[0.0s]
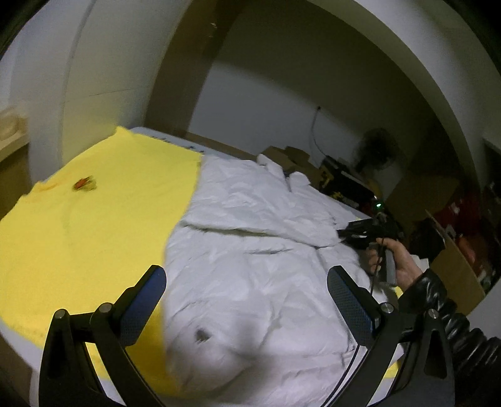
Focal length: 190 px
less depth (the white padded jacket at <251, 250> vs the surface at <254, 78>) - the white padded jacket at <251, 250>
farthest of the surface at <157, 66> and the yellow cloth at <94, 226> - the surface at <157, 66>
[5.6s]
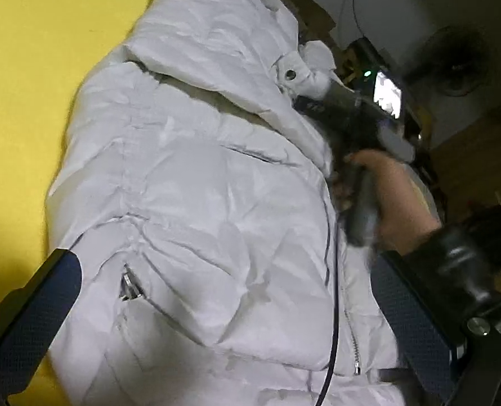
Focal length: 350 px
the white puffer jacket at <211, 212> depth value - 9.6 in
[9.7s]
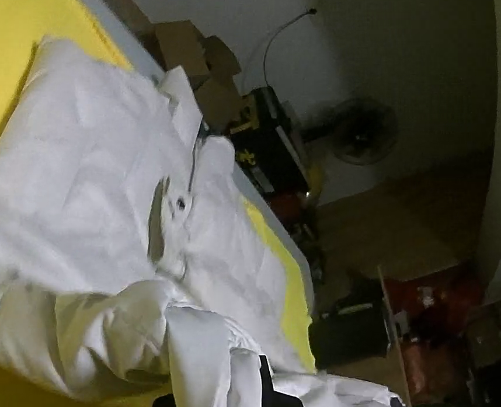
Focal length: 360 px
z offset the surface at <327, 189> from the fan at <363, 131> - 28.4 in
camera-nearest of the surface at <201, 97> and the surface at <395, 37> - the surface at <201, 97>
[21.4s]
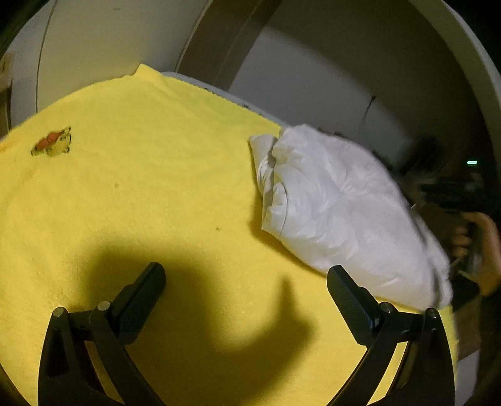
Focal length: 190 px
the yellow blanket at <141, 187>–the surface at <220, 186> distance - 3.0 in
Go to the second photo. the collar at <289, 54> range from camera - 18.6 in
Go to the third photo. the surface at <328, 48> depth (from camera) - 73.9 in
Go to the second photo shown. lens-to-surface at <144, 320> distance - 6.6 in
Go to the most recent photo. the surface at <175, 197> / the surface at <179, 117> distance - 6.0 in
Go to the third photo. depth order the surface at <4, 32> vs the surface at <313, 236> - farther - the surface at <313, 236>
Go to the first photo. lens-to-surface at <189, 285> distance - 8.9 in
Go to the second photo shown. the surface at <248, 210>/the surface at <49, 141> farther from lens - the surface at <248, 210>
